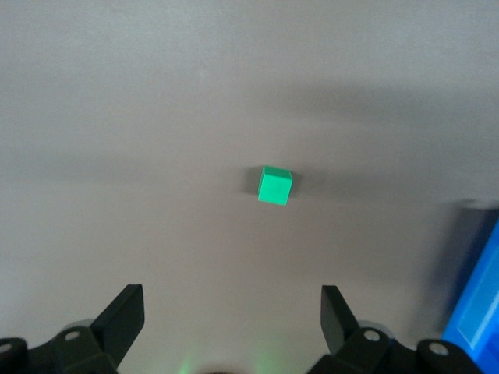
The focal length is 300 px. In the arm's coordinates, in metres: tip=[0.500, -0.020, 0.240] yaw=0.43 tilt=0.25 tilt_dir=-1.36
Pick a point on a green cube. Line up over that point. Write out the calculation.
Green cube: pixel (274, 186)
Spot straight below the gripper: (252, 182)
Offset right in the image ≈ 0.027 m
Offset up in the image ≈ 0.005 m
Image right, in the arm's axes = (cos(yaw), sin(yaw)) = (cos(0.43), sin(0.43)) = (0.909, 0.417)
Image up, in the arm's axes = (-sin(yaw), cos(yaw)) = (-0.417, 0.909)
Move = offset right * image right + offset up * image up = 0.027 * (0.909, 0.417) + 0.005 * (-0.417, 0.909) = (0.022, 0.016) m
Goal = tip + move = (0.500, -0.020) + (0.022, 0.016) = (0.522, -0.004) m
Length of the move = sqrt(0.022^2 + 0.016^2) = 0.027 m
Lined up before moving (within 0.02 m)? 0.027 >= 0.02, so no
